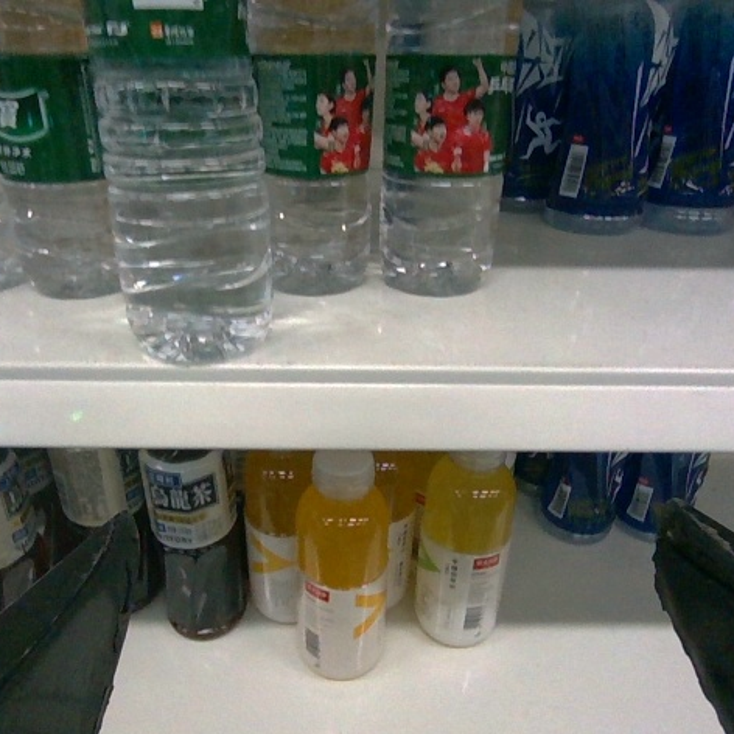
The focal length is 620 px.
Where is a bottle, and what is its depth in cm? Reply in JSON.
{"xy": [344, 513], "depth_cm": 39.7}
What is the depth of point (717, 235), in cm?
45.3
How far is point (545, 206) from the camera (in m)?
0.50
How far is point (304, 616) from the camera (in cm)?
44.2
